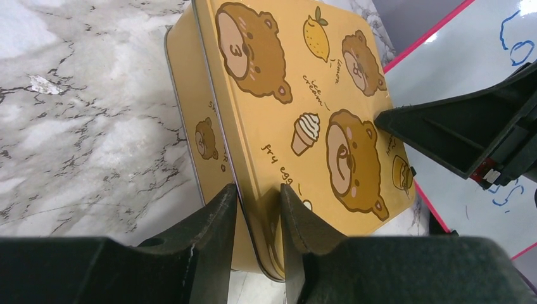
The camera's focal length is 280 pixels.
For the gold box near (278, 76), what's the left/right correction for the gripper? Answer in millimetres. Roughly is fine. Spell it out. Thirteen millimetres to the right
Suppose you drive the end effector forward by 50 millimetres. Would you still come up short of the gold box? Yep
